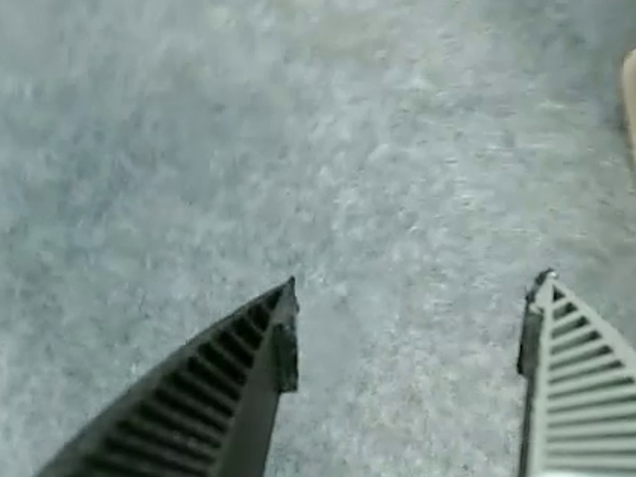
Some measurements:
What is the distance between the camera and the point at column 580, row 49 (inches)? 10.7 inches
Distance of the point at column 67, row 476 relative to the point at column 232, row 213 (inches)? 7.9 inches
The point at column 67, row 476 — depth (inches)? 3.3 inches
